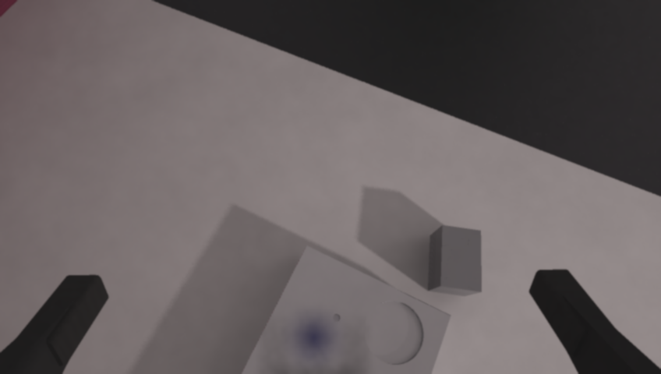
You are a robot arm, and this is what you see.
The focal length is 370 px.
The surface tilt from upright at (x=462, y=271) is 90 degrees.
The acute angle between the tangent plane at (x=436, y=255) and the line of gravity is 0 degrees.
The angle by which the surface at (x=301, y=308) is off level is 0 degrees.
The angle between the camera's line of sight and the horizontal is 69 degrees.
